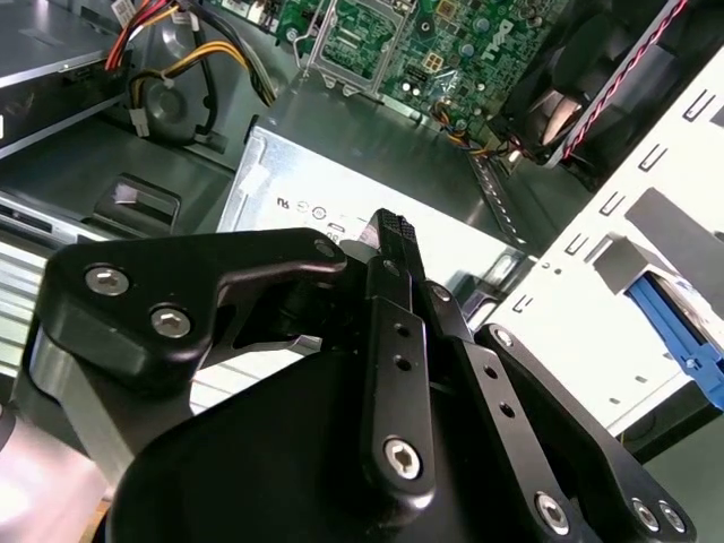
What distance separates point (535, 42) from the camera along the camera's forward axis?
0.29m

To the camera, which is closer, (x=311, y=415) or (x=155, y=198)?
(x=311, y=415)

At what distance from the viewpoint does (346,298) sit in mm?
114

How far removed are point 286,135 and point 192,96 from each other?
0.572ft

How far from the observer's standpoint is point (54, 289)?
66 millimetres

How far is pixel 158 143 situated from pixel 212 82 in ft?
0.20

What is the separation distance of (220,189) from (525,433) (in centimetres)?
29.4

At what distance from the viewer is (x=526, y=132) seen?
0.23 metres

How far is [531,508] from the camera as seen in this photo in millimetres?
62

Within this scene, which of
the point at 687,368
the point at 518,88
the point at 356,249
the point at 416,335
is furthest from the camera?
the point at 687,368

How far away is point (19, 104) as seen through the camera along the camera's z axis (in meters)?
0.21

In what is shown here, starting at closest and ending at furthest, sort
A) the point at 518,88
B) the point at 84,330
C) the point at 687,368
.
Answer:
the point at 84,330 < the point at 518,88 < the point at 687,368

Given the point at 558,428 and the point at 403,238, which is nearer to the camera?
the point at 558,428

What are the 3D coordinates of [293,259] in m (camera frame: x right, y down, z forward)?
(-0.015, -0.002, 0.103)

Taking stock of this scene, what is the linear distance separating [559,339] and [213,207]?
35.8cm

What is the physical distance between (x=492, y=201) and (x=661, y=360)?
347mm

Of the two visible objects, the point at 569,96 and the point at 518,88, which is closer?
the point at 569,96

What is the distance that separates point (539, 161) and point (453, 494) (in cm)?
16.6

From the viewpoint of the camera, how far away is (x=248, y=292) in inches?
3.72

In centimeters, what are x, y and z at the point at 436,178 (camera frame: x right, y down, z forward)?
(4.1, -5.0, 24.3)

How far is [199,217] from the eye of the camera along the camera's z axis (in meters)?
0.29

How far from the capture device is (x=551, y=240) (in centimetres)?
19.9

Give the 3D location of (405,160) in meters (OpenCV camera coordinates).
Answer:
(0.024, -0.060, 0.244)
